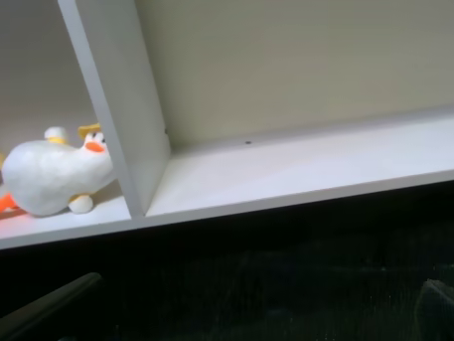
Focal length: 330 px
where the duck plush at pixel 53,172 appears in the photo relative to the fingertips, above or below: above
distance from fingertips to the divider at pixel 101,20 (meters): 0.266
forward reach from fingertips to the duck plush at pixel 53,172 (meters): 0.190
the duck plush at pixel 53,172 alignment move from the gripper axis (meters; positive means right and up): [-0.197, -0.060]
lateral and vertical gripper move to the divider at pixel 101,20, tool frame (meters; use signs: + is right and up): [-0.136, 0.065]
